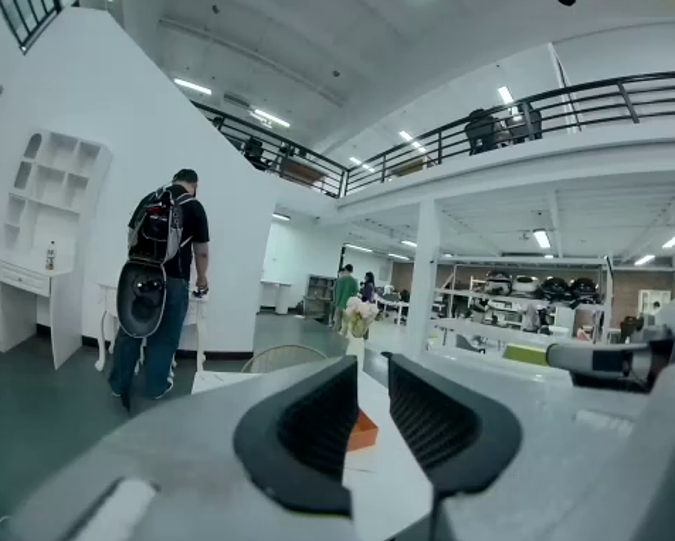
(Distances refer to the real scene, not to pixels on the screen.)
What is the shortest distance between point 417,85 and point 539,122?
8.529ft

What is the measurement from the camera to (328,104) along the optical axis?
200.31 inches

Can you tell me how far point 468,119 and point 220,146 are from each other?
3.328m

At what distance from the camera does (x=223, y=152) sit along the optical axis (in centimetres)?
201.2

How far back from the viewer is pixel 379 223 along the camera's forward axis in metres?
4.994

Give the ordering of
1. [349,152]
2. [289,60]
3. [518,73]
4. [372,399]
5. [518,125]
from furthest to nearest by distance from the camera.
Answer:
1. [349,152]
2. [289,60]
3. [518,73]
4. [518,125]
5. [372,399]

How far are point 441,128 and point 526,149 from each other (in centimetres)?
153.7

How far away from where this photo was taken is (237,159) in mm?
2115

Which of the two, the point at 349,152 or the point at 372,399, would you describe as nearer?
the point at 372,399

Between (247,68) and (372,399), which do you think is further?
(247,68)

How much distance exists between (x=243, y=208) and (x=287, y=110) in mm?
5397

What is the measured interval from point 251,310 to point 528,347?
348.9 cm

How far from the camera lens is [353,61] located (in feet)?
11.727

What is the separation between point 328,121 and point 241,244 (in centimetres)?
560.5

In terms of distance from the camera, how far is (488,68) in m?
2.675

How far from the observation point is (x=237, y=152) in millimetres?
2097

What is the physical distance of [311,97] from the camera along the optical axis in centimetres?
490.5

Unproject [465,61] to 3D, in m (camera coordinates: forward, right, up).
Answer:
(2.233, 2.097, 3.550)

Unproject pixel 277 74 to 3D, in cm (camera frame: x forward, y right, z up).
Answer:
(417.8, -173.0, 495.4)

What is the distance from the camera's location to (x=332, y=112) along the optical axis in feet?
17.735

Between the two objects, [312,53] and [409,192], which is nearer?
[409,192]

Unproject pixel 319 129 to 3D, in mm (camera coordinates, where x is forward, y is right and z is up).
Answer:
(6154, -688, 4571)

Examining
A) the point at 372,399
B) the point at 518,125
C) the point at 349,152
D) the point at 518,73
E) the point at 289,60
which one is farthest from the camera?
the point at 349,152
